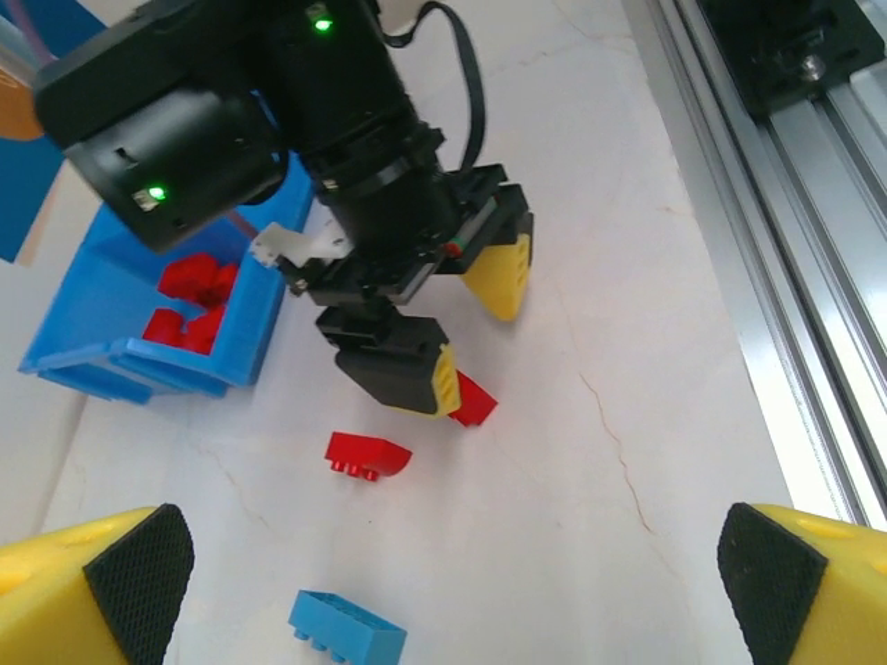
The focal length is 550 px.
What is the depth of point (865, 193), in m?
0.281
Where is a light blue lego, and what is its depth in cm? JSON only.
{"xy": [358, 637], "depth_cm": 29.1}
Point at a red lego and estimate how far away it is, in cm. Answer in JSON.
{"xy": [367, 457], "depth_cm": 34.2}
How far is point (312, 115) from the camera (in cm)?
21.2
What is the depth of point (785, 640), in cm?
7.8
